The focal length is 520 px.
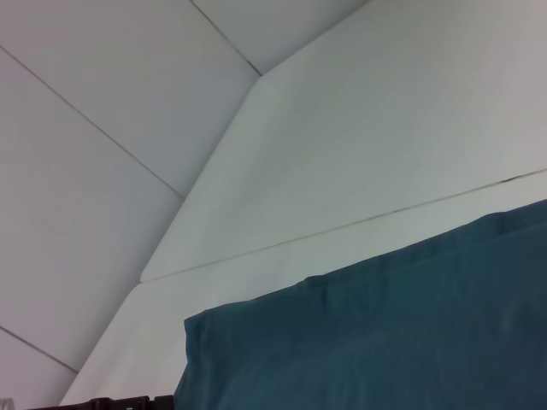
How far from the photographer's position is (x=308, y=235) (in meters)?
0.60

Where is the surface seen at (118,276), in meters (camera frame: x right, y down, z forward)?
(-0.296, 0.128, 0.962)

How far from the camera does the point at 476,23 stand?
635mm

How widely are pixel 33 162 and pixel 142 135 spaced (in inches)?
8.37

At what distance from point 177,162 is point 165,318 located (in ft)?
1.38

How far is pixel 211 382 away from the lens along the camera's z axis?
541 mm

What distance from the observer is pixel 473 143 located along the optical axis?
486 mm

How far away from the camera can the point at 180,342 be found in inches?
26.00

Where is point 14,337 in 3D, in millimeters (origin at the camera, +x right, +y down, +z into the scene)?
(-426, 212, 846)

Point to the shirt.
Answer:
(385, 334)

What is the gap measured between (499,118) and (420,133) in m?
0.10

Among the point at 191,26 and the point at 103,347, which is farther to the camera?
the point at 191,26

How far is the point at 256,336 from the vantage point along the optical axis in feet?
1.77

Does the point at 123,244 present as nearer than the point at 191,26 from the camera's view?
Yes

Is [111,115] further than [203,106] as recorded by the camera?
No

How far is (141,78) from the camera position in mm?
1061

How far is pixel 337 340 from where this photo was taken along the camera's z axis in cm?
44.7

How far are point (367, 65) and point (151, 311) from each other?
505mm
